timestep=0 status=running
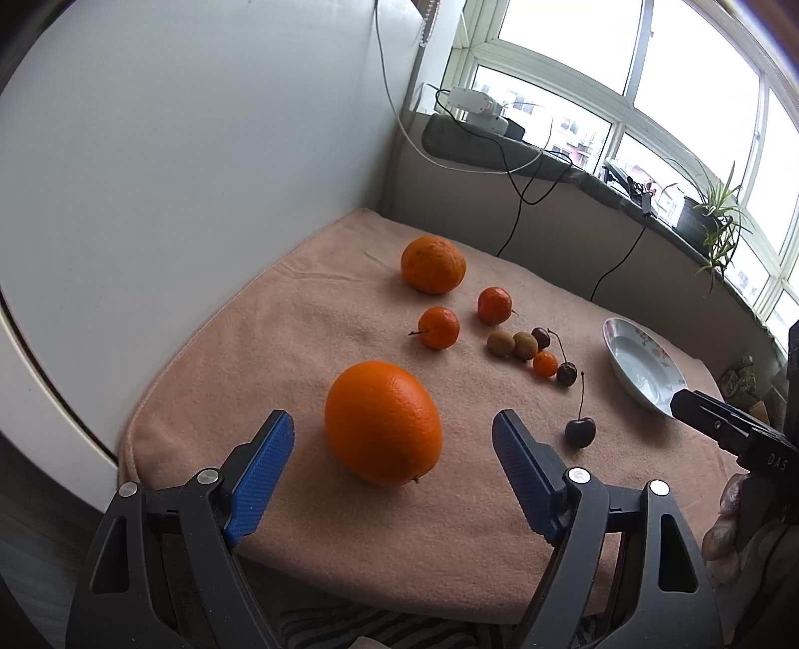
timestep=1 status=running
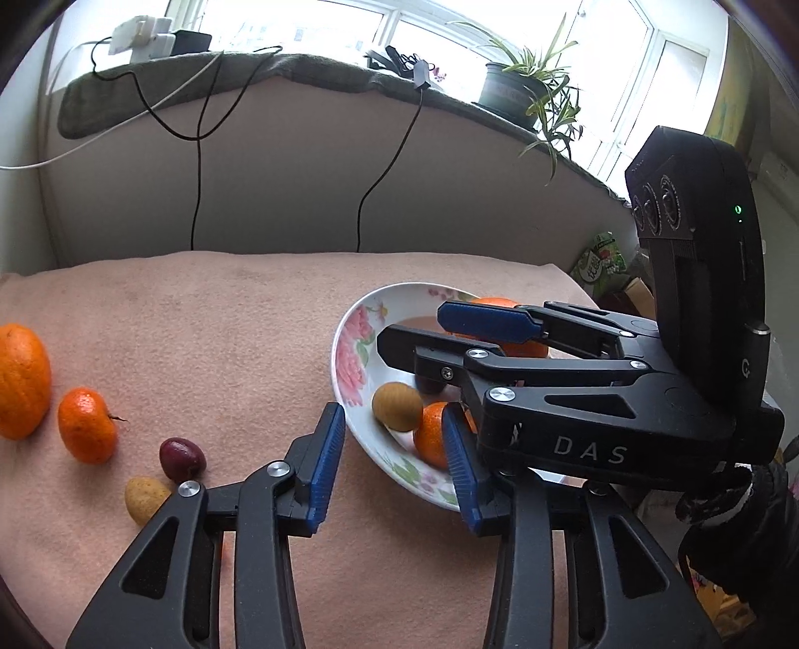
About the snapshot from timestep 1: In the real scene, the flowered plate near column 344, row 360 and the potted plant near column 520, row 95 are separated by 55.7 cm, point to point.
